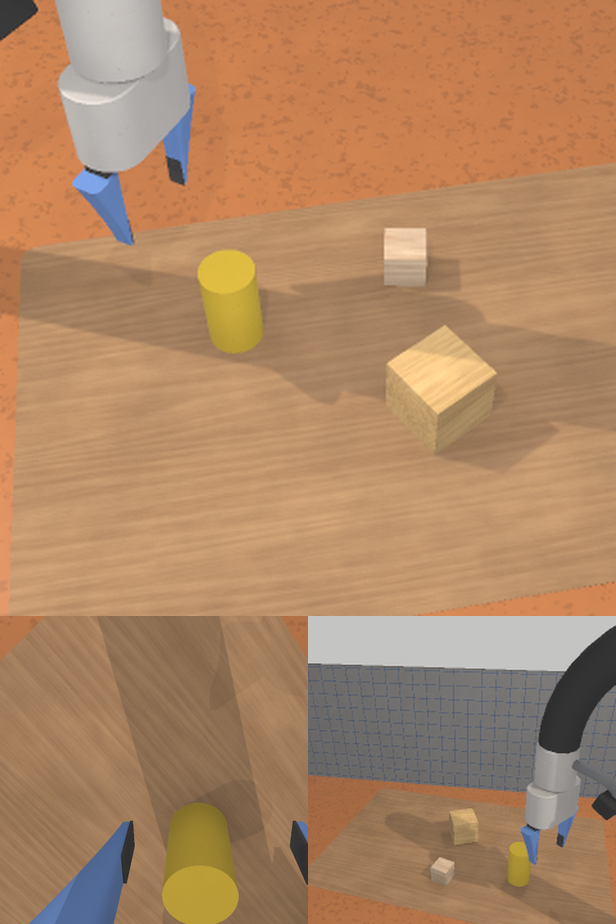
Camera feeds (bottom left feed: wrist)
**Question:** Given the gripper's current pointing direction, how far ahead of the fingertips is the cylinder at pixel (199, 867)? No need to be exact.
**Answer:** 3 cm forward.

